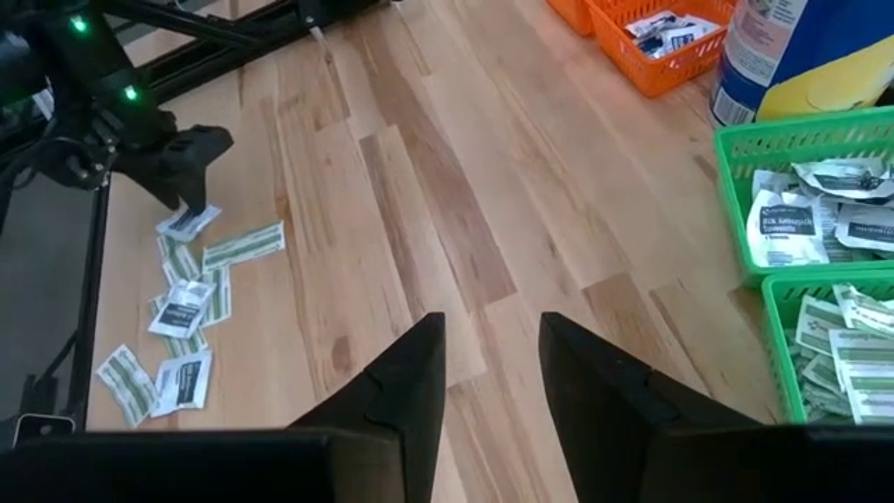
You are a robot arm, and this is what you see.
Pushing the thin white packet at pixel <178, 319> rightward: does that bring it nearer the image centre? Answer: yes
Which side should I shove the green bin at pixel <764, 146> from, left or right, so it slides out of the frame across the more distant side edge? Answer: right
